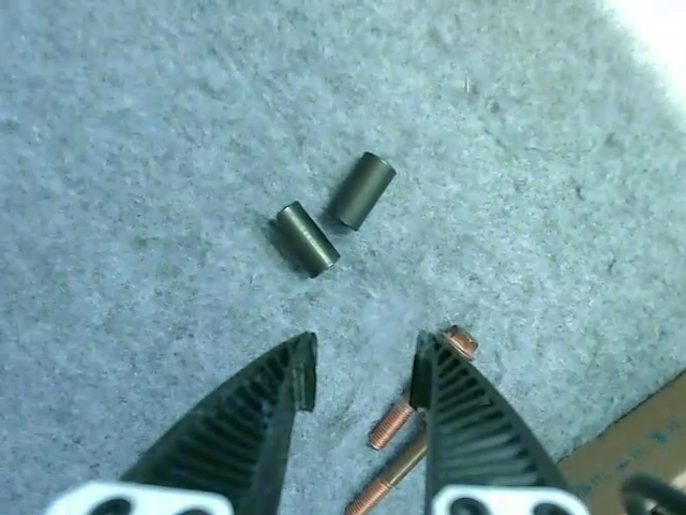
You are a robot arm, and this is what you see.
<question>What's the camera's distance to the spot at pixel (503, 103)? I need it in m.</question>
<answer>0.240 meters.</answer>
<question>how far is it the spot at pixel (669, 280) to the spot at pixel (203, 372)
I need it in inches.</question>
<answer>9.6 inches.</answer>
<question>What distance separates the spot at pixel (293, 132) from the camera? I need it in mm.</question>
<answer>233 millimeters.</answer>
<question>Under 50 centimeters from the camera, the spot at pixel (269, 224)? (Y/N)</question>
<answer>Y.</answer>
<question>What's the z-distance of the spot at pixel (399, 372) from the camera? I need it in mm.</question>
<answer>248 millimeters.</answer>
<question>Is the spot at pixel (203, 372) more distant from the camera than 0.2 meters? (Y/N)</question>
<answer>Y.</answer>
